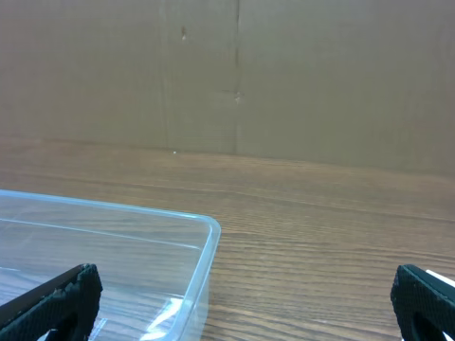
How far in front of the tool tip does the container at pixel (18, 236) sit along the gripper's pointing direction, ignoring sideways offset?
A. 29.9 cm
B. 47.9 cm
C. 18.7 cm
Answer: C.
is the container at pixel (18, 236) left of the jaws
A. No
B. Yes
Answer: B.
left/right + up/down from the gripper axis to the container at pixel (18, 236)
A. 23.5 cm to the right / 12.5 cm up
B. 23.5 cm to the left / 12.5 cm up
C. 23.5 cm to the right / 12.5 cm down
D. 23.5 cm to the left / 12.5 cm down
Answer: D.
